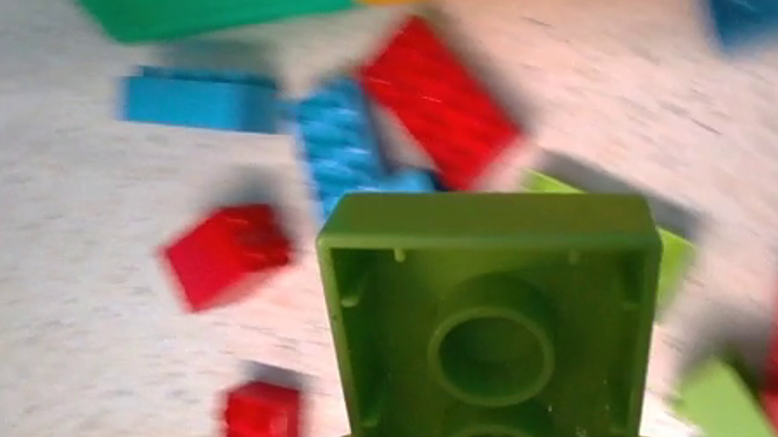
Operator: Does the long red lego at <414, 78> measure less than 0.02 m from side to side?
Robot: no
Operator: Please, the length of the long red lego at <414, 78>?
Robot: 0.060 m
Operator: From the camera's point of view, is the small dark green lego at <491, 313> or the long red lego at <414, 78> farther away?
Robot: the long red lego
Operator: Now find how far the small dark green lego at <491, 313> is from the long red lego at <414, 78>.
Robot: 0.198 m
